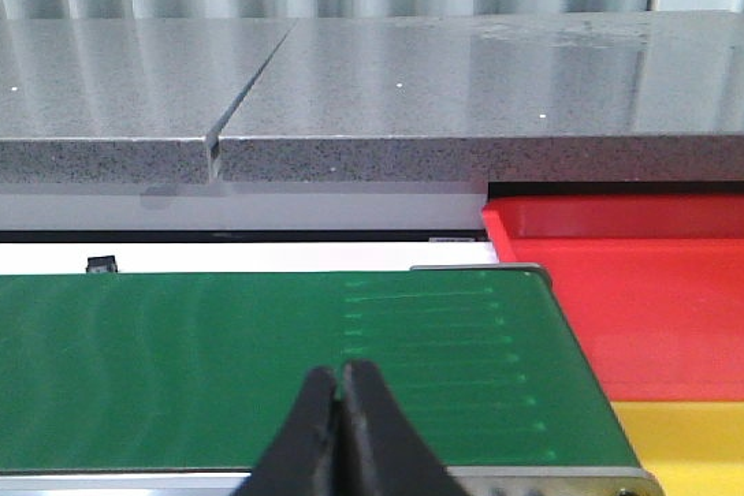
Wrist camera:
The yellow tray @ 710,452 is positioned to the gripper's right.
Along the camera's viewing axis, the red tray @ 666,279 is 496 millimetres out.
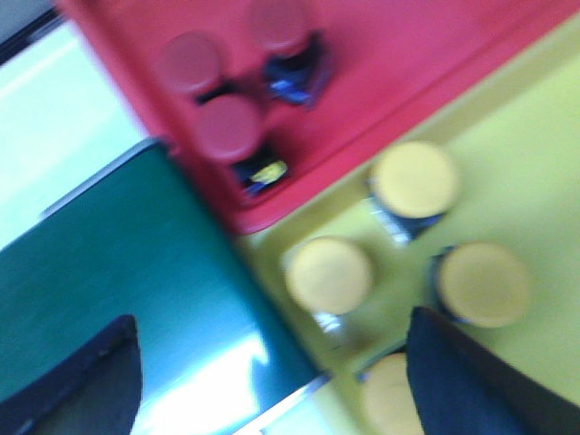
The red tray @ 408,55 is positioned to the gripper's right.
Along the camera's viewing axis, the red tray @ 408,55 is 315 millimetres out.
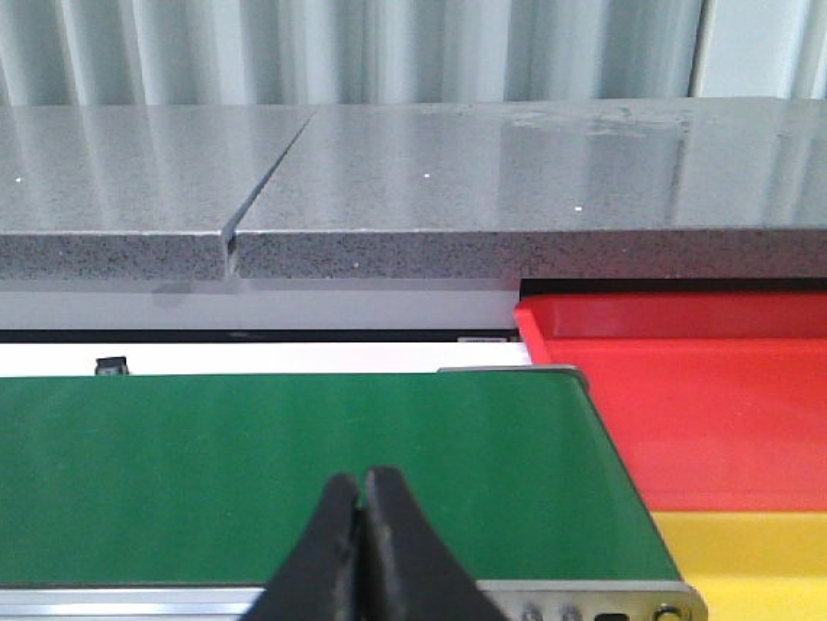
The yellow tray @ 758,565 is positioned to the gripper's right.
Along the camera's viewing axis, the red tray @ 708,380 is 498 millimetres out.
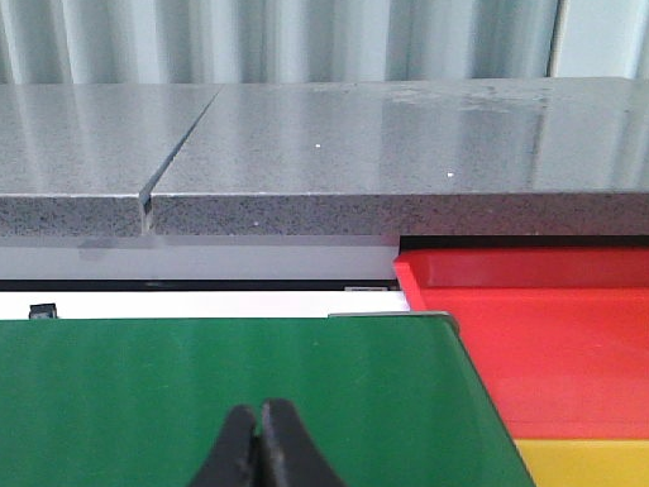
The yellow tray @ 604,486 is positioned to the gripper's right.
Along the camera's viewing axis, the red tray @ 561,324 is 497 millimetres out.
